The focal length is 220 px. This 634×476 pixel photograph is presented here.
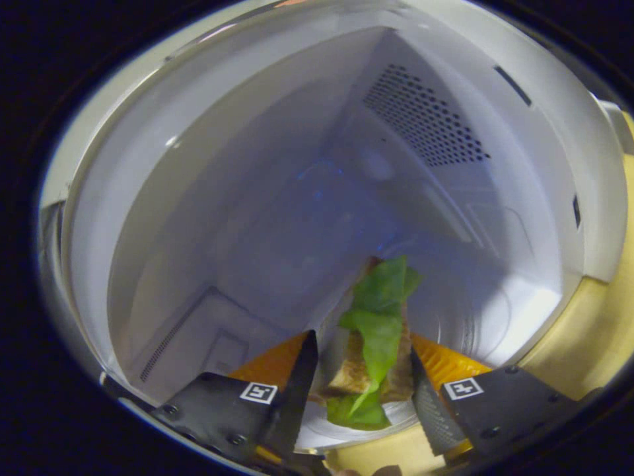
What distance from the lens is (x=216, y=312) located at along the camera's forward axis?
10.08 inches

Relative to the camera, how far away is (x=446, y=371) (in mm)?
66

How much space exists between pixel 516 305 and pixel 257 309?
294 millimetres

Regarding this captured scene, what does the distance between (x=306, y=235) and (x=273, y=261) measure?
5.8cm

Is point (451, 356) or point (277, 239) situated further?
point (277, 239)

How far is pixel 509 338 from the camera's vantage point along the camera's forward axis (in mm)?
82

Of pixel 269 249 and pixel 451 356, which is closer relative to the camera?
pixel 451 356

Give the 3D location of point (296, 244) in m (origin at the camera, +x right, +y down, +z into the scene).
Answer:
(-0.027, 0.010, 0.278)

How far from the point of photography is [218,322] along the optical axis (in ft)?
0.827

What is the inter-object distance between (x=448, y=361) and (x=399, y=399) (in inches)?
1.34

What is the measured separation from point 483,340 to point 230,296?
28.8 centimetres

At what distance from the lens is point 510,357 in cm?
7.1

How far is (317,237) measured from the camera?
0.925ft

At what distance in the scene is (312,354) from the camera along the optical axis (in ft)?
0.367

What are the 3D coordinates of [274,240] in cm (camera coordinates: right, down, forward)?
(-5.6, 0.3, 27.2)

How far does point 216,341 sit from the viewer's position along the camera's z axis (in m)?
0.231

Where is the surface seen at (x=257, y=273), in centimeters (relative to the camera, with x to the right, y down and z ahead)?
(-8.0, 5.2, 26.9)

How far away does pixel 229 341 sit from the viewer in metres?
0.241

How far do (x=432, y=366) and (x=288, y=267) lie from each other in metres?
0.226

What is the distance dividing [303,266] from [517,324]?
25.2 cm
